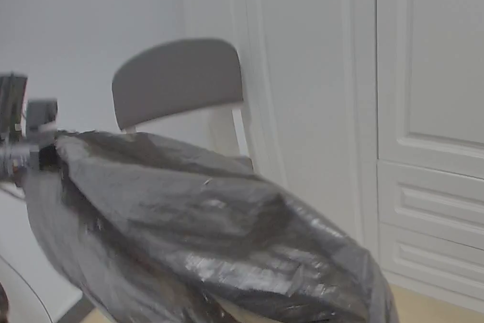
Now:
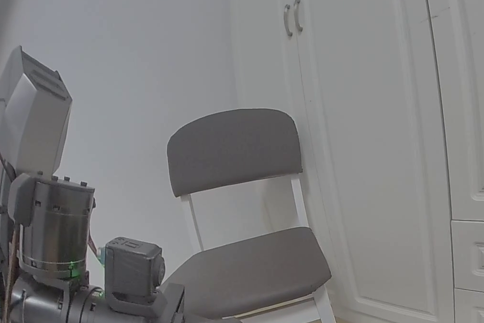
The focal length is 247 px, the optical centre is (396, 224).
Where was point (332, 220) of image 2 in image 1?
[273, 150]
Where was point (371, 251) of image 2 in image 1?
[307, 182]
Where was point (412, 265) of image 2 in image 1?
[343, 197]
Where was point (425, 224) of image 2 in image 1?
[355, 161]
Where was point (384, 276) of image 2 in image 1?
[319, 206]
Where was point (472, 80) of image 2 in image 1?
[409, 26]
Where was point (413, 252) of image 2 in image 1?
[344, 186]
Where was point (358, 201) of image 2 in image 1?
[296, 133]
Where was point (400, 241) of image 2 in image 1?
[333, 175]
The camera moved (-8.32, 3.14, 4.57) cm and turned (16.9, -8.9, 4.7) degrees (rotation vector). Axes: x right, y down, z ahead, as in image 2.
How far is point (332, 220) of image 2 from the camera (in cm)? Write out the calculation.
In image 1: (273, 150)
Lens distortion: too large to triangulate
Depth ≈ 74.9 cm
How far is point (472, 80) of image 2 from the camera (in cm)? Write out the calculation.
In image 1: (409, 26)
Lens distortion: too large to triangulate
Depth ≈ 43.2 cm
